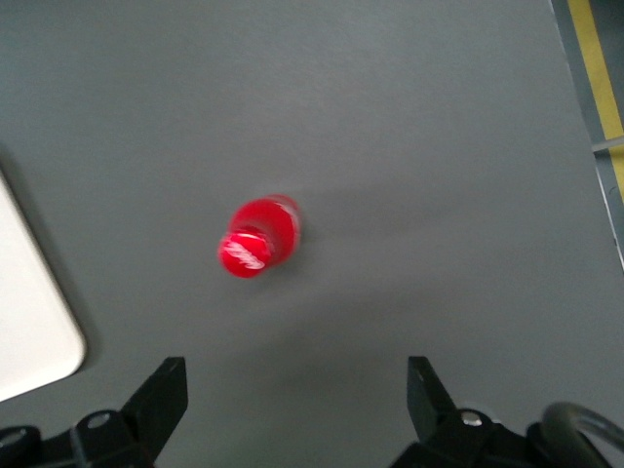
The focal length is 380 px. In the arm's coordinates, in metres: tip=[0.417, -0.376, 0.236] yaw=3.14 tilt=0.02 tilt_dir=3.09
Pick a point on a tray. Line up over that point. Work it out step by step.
Tray: pixel (29, 332)
Where the gripper would land: (303, 256)
Gap right in the picture: about -0.292 m
Gap up in the picture: about -0.074 m
Picture right, in the arm's axes = (cos(yaw), sin(yaw)) = (cos(3.14), sin(3.14)) = (-1.000, 0.002)
Picture up, in the arm's axes = (-sin(yaw), cos(yaw)) = (-0.002, -1.000)
Move = gap right * picture right + gap up * picture up = -0.292 * (-1.000, 0.002) + (-0.074) * (-0.002, -1.000) = (0.292, 0.073) m
Goal = tip + move = (0.417, -0.376) + (0.292, 0.073) = (0.709, -0.303) m
Length of the move = sqrt(0.292^2 + 0.073^2) = 0.301 m
Already lined up (within 0.02 m)? 0.301 >= 0.02, so no
